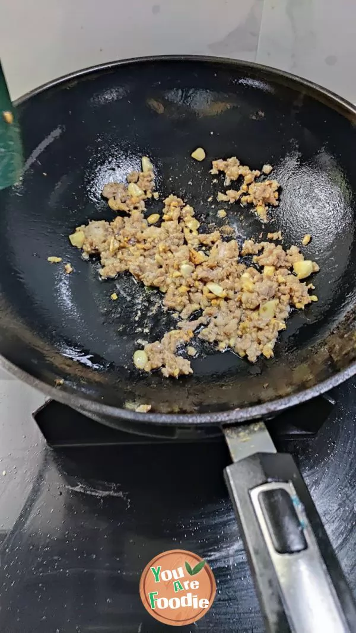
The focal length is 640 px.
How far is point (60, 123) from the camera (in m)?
0.51
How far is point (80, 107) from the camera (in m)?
0.52
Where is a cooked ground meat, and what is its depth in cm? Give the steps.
Location: (197, 274)
Edge pixels: (91, 221), (285, 326)
Size in the image = √((285 - 91)² + (326 - 221)²) = 221 px
Actual size ≈ 17.0 cm
Distance from the camera = focal length × actual size / size in the image = 640 × 17.0 / 221 = 49.2 cm
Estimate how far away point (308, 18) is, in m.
0.54
